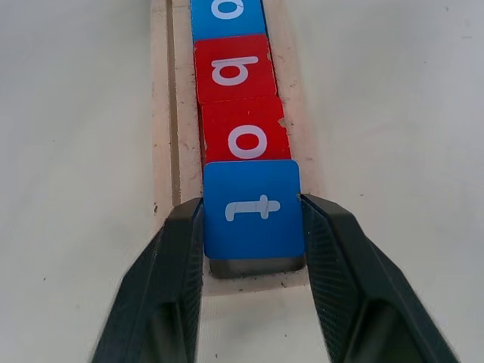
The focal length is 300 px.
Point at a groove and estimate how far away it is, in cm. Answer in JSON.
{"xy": [170, 30], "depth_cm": 12.8}
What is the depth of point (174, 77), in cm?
12.1
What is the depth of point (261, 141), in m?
0.103
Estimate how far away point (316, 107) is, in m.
0.124
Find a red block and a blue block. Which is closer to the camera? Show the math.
Red block: pixel (234, 69), depth ≈ 11.2 cm
Blue block: pixel (261, 226), depth ≈ 9.1 cm
Depths: 9.1 < 11.2
Closer: blue block
